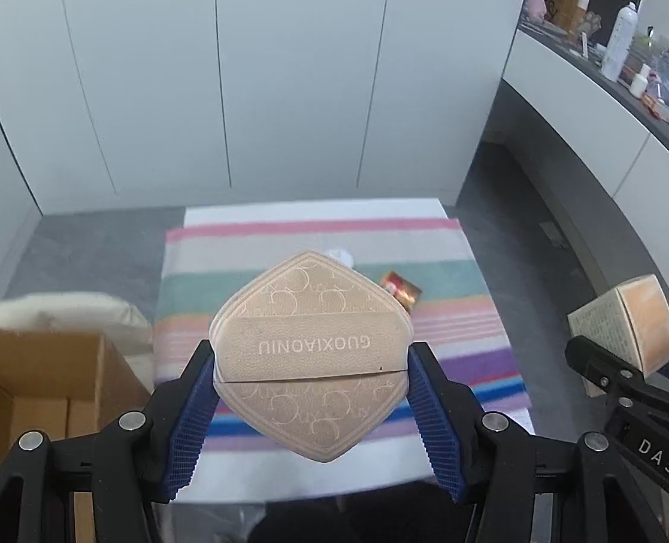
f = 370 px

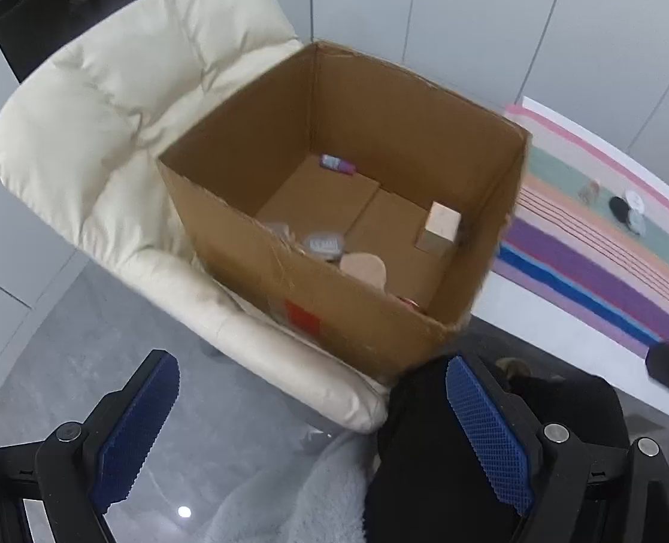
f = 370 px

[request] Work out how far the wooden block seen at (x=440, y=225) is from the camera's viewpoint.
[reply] roughly 48.2 cm
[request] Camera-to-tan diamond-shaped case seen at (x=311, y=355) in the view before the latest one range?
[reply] roughly 11.4 cm
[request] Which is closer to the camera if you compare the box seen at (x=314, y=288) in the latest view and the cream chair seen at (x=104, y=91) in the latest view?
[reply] the box
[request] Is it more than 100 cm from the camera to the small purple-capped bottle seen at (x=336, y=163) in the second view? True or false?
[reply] false
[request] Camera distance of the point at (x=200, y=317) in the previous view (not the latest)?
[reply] roughly 55.5 cm
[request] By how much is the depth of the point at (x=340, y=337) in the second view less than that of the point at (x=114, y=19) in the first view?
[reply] 34.2 cm
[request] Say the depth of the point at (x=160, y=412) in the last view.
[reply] roughly 9.3 cm
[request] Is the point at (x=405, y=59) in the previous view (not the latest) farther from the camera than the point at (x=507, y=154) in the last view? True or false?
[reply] true
